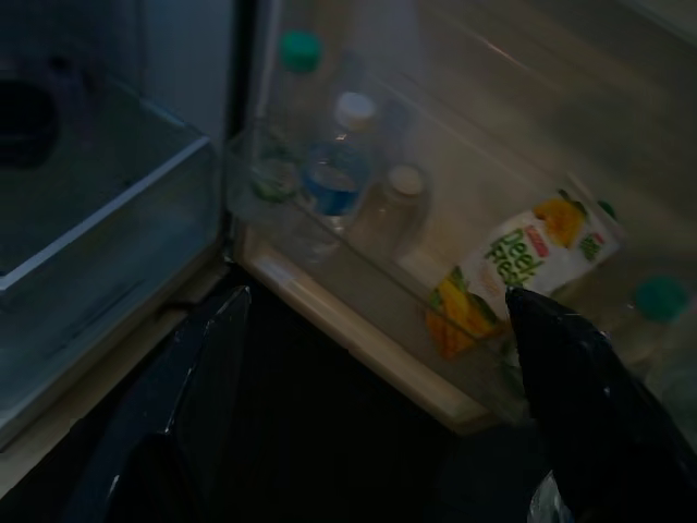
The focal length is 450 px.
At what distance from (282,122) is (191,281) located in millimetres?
426

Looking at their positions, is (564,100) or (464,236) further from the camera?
(464,236)

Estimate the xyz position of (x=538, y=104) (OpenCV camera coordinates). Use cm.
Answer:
(14.7, -12.1, 34.8)

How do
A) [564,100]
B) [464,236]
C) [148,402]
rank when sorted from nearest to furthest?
[148,402]
[564,100]
[464,236]

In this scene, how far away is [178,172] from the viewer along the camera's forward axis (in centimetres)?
55.4

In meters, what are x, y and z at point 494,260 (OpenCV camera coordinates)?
(0.129, 0.003, 0.400)

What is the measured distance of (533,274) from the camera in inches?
14.78

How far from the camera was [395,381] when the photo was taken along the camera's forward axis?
0.740m

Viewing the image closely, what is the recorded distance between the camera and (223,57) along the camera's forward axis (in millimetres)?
481

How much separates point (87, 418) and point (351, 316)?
399 millimetres

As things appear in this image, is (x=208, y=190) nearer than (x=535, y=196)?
No

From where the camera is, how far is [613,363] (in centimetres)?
7.7

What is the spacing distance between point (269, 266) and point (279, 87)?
378mm

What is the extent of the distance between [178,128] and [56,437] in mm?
437

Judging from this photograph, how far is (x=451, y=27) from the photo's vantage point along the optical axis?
0.352 meters

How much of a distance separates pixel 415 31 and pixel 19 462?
67.5 cm

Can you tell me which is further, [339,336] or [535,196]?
[339,336]

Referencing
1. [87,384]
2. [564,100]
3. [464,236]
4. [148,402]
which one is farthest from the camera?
[87,384]

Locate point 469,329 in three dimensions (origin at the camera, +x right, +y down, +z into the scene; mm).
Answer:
(117, 71, 439)

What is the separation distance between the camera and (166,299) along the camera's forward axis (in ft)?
2.307

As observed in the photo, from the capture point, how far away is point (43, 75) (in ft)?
1.500

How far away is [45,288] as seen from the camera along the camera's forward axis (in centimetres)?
46.0
